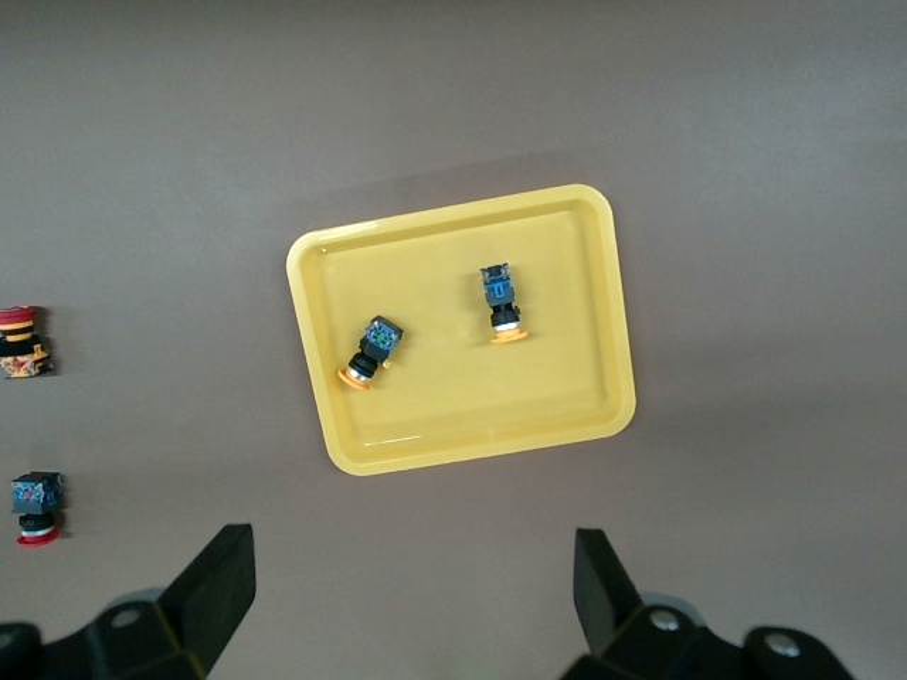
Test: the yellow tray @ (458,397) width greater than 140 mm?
yes
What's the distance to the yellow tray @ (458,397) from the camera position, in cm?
60.5 cm
